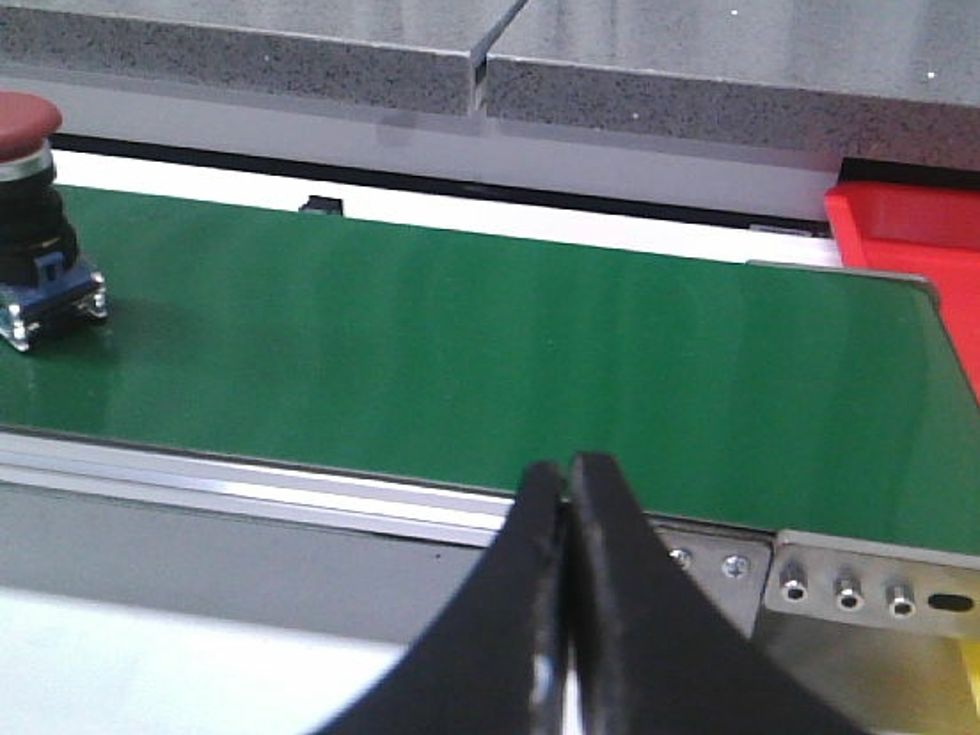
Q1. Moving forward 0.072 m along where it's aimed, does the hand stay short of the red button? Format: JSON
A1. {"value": true}

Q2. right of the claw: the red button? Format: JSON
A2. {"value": false}

